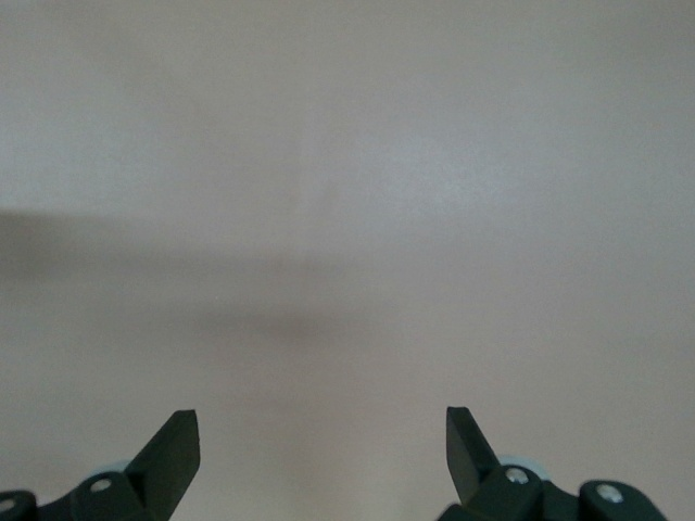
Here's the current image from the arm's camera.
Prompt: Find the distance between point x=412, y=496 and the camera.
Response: 25.9 inches from the camera.

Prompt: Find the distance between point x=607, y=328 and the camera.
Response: Roughly 23.9 inches.

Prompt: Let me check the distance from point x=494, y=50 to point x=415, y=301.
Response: Looks like 14.2 inches.

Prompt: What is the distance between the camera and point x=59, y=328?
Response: Roughly 25.4 inches from the viewpoint.

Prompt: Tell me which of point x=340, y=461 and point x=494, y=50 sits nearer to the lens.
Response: Point x=494, y=50 is nearer.

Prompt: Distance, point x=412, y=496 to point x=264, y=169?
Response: I'd say 21.7 inches.

